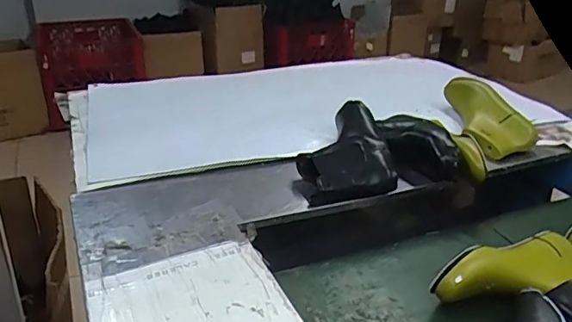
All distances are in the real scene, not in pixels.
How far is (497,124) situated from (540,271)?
45.1 cm

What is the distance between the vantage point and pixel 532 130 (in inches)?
42.31

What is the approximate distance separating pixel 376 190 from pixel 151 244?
15.25 inches

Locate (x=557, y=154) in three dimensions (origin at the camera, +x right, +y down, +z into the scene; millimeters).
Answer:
(574, -14, 1103)

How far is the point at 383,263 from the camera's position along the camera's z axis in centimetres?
80.6

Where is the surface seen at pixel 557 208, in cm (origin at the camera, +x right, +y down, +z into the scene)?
(52.3, 9.2, 100.4)

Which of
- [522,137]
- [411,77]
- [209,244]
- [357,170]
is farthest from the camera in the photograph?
[411,77]

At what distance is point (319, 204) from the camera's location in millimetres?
877

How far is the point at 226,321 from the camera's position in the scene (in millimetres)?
628

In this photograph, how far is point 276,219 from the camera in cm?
85.0

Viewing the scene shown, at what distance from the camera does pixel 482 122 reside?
1.117 metres

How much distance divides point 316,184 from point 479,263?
0.306 metres

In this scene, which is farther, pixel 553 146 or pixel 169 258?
pixel 553 146

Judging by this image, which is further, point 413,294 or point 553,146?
point 553,146

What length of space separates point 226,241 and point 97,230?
21.1 centimetres

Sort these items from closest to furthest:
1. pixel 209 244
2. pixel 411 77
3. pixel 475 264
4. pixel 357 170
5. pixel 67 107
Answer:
pixel 475 264, pixel 209 244, pixel 357 170, pixel 67 107, pixel 411 77

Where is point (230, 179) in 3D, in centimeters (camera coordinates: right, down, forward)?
(-10.4, 3.5, 97.4)

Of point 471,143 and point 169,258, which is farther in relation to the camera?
point 471,143

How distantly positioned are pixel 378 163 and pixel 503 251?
266 millimetres

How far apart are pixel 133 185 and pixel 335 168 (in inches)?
14.38

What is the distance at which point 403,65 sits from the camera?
1.705 metres

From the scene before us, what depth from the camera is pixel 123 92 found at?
4.571 ft

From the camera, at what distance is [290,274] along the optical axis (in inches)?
30.88
